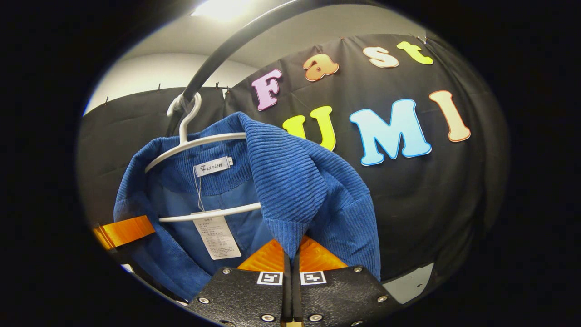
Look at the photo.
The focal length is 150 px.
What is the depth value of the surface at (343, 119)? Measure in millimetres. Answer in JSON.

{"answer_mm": 696}

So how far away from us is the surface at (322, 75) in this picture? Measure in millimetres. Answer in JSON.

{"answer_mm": 703}

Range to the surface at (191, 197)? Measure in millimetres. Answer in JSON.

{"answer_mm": 158}

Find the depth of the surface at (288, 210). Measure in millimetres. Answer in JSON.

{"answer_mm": 110}

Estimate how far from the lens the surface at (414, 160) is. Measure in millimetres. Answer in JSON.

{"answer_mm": 503}

